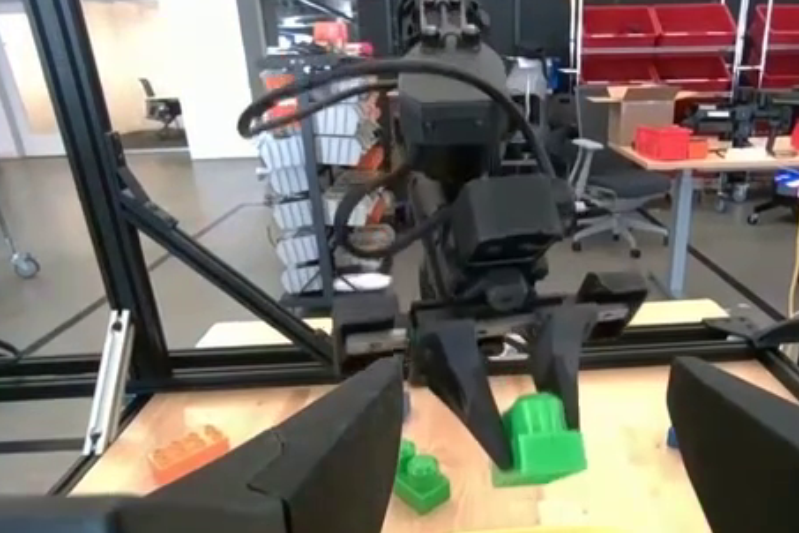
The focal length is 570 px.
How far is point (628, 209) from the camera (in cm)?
361.2
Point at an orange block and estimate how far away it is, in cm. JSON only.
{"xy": [189, 452], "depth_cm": 51.8}
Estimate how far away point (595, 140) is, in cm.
332.9
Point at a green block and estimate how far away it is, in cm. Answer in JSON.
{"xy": [545, 443], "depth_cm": 26.9}
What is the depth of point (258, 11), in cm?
467.9
